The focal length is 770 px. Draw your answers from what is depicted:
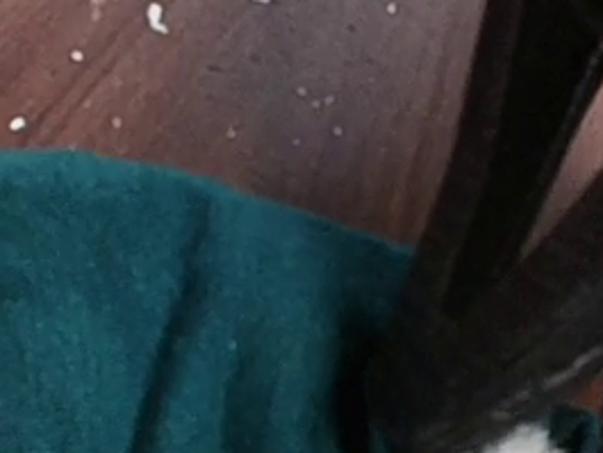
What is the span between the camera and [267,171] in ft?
0.420

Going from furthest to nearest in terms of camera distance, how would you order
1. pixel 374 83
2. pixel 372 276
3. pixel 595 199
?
pixel 374 83 → pixel 372 276 → pixel 595 199

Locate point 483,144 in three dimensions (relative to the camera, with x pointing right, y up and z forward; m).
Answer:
(0.022, 0.010, 0.089)

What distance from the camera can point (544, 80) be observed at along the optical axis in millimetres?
90

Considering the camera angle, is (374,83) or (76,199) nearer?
(76,199)

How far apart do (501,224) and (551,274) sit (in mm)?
20

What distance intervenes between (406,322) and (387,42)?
85 millimetres

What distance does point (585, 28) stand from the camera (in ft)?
0.299

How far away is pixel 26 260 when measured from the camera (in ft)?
0.310

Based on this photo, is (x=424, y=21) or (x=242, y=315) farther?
(x=424, y=21)

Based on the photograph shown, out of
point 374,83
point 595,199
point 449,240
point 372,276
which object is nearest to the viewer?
point 595,199

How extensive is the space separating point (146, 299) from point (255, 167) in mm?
36

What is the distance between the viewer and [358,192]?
134mm

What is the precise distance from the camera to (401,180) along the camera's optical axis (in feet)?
0.462

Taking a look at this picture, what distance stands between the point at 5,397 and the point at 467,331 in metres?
0.054

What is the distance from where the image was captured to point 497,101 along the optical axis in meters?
0.089

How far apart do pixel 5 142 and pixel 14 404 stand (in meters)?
0.042

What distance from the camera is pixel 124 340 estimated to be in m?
0.097

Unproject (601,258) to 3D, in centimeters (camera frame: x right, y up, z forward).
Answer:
(2.7, -0.3, 6.5)

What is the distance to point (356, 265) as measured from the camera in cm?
11.3

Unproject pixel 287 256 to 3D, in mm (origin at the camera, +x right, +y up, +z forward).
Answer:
(-2, -4, 108)

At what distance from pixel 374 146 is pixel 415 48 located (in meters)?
0.032

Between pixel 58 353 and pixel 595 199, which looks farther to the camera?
pixel 58 353
